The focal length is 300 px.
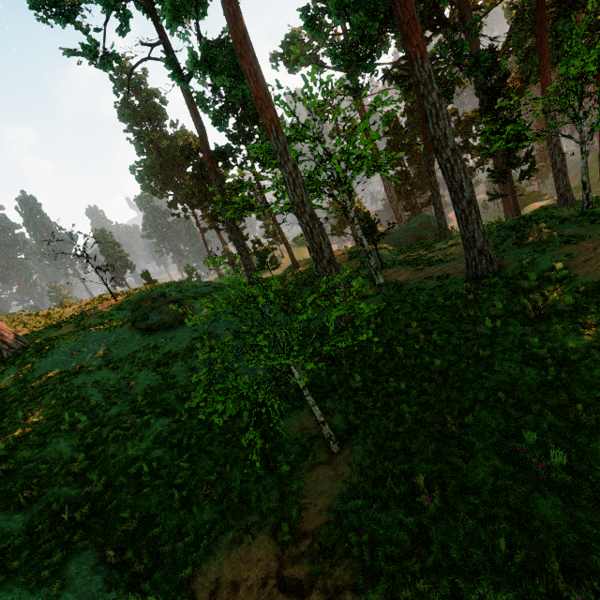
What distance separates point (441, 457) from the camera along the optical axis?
20.6 feet

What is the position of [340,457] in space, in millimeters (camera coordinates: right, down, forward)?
(1022, 3936, 7520)

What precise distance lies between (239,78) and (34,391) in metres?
17.3

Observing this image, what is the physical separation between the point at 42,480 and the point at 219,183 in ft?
69.1

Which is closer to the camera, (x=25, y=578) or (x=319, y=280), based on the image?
(x=25, y=578)

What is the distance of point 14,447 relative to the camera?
29.9 feet

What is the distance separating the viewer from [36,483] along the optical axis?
26.3 feet

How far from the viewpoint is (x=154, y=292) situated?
15.3m

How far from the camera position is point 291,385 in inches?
444

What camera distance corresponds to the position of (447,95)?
77.8 ft

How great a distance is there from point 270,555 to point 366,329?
8776mm

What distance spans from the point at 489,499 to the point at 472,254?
34.3 feet

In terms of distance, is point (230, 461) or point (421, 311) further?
point (421, 311)

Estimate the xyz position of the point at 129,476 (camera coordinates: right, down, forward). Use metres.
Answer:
(-4.56, 4.74, 8.04)

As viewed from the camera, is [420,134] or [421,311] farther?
[420,134]

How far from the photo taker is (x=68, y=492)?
782 cm

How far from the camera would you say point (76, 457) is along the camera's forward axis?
836 centimetres

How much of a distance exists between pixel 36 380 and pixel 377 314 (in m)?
15.1

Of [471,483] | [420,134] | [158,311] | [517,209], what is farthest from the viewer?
[420,134]

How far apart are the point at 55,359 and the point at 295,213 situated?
12.8 metres

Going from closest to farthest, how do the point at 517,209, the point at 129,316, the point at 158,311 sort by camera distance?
1. the point at 158,311
2. the point at 129,316
3. the point at 517,209

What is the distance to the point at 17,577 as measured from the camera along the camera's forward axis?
6055mm

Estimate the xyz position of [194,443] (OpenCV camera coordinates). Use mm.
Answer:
(-2980, 4066, 8477)
